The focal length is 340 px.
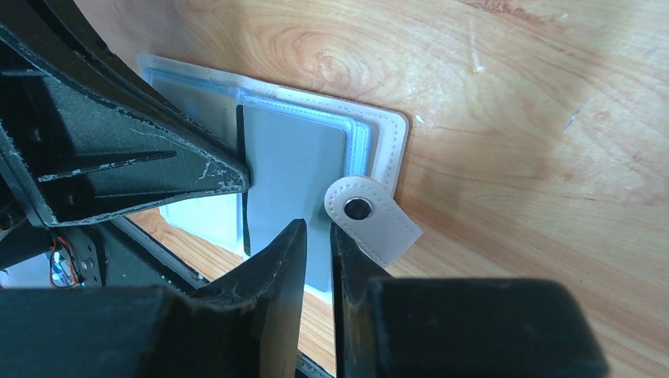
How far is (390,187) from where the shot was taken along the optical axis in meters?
0.133

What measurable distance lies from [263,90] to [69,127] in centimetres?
7.7

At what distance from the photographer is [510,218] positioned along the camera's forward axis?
11.7 cm

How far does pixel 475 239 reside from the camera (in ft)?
0.413

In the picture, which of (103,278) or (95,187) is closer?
(95,187)

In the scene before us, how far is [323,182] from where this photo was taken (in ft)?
0.475

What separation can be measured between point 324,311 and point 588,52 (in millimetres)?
158

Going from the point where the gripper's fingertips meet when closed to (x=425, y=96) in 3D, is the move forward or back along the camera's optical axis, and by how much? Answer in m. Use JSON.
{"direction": "back", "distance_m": 0.031}

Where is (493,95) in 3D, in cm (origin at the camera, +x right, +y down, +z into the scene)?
(5.2, -2.9, 10.7)

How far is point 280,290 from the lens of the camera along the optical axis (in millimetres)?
83

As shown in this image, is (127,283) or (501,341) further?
(127,283)

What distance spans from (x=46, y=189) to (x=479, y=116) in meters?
0.163

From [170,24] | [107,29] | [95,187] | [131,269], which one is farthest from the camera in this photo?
[131,269]

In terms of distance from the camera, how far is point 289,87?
144 millimetres

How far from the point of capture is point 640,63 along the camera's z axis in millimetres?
87

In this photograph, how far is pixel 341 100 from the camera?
13.3cm

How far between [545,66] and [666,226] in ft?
0.186

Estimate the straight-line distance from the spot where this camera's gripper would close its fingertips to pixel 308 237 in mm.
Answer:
13

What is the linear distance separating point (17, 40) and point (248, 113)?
0.257 feet

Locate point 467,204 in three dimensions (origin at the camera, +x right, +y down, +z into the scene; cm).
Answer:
(5.0, 0.6, 12.3)

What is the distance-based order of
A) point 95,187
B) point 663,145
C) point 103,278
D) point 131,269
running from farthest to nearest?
point 103,278, point 131,269, point 95,187, point 663,145

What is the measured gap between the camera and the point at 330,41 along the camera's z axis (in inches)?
5.13

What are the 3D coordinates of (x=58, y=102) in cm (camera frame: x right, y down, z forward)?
(-10.1, -3.1, 12.4)

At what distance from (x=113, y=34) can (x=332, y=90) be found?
156 millimetres

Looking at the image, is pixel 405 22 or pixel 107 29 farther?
pixel 107 29

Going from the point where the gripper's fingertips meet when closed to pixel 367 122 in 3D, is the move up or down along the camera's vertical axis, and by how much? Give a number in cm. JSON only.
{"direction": "up", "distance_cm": 4.2}

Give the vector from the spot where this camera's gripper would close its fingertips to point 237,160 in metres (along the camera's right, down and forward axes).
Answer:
(-0.038, -0.031, 0.010)
